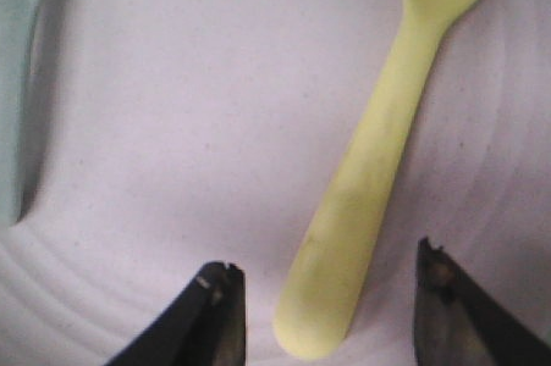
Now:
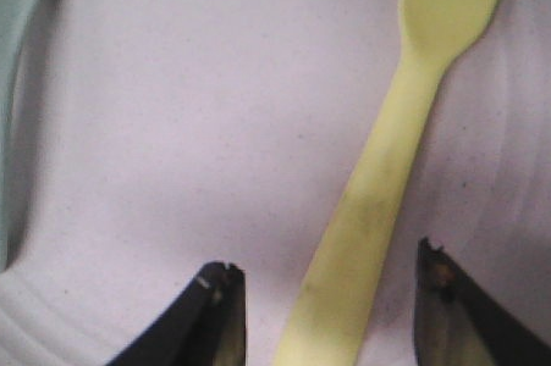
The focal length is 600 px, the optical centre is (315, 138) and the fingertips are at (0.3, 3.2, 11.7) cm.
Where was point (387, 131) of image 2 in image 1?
[388, 89]
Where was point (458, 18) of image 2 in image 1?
out of view
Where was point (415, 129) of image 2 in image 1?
[415, 88]
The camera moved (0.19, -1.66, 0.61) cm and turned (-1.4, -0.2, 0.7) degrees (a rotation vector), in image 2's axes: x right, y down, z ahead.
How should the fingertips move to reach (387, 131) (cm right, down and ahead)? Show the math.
In image 1: (388, 89)
Lens distortion: small
Corrected for the turn = (388, 89) rotated by (1.4, 0.2, -0.7) degrees = (390, 73)
Parallax in y = 73 - 131 = -58 px
Pixels from centre = 73 - 138 = -65 px
Depth = (focal length * move down - pixels from centre * move ahead) / parallax = (600 * (-1.66) - (-65) * 0.61) / (-58) = (-996 - (-39.65)) / (-58) = -956.35 / (-58) = 16.5 cm
Right of the camera = (x - centre x) * depth / focal length = (387 - 315) * 16.5 / 600 = 2.0 cm
Down from the camera = (y - centre y) * depth / focal length = (131 - 138) * 16.5 / 600 = -0.2 cm
Offset = (right, down, depth) - fingertips = (2.0, -0.2, 16.5) - (0.3, 3.2, 11.7) = (1.7, -3.4, 4.8) cm
Would the fingertips close on that exact spot? no
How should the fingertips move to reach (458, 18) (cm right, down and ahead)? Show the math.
In image 1: out of view, so can't triangulate
Depth ~ 16.1 cm
Right of the camera = (x - centre x) * depth / focal length = (458 - 315) * 16.1 / 600 = 3.8 cm
Down from the camera = (y - centre y) * depth / focal length = (18 - 138) * 16.1 / 600 = -3.2 cm
Offset = (right, down, depth) - fingertips = (3.8, -3.2, 16.1) - (0.3, 3.2, 11.7) = (3.5, -6.4, 4.4) cm
Would the fingertips close on that exact spot? no
